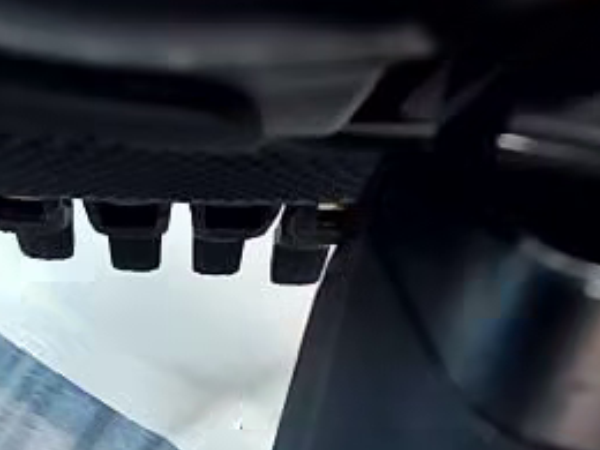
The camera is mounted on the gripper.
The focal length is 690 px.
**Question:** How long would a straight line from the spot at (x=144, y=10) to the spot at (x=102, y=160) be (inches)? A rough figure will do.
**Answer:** 1 inch.

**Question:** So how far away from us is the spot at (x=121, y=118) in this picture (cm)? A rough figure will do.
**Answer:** 6 centimeters.

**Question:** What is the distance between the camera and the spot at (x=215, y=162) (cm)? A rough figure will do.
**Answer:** 7 centimeters.

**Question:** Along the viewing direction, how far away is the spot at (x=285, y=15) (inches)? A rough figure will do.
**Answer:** 2 inches.

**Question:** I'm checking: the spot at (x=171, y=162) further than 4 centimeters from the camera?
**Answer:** Yes.

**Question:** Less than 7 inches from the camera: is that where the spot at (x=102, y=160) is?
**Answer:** Yes.

